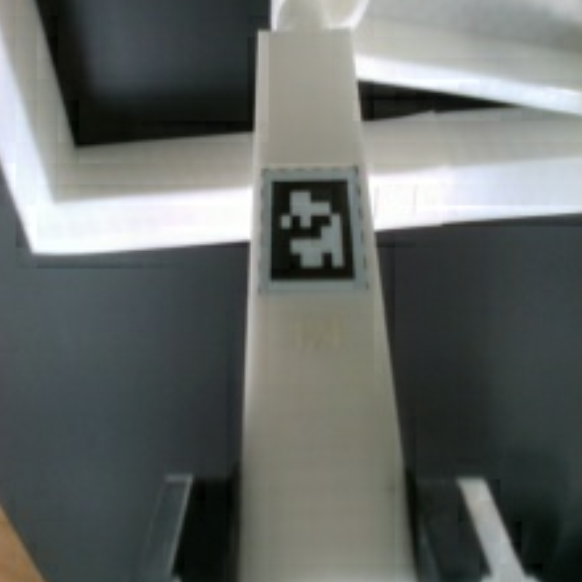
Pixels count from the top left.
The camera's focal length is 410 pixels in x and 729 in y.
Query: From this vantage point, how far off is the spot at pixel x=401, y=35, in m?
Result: Roughly 0.207 m.
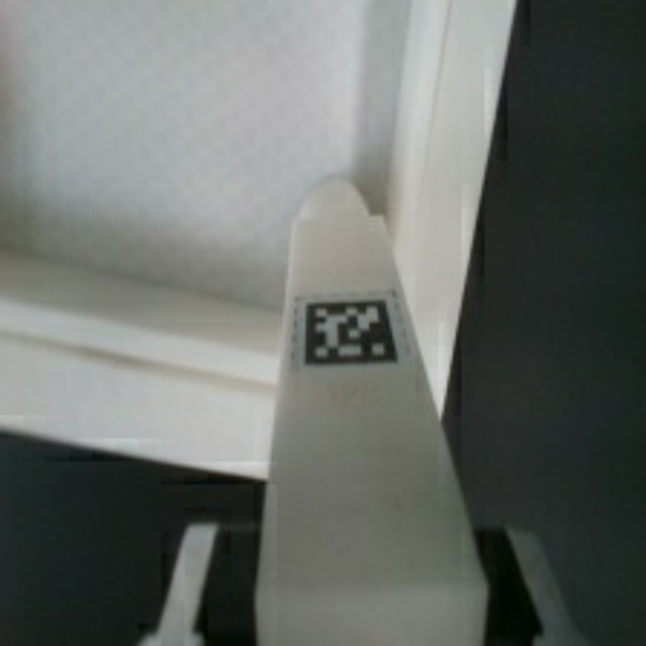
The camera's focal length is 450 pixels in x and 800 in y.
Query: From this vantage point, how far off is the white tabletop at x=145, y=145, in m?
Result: Roughly 0.178 m.
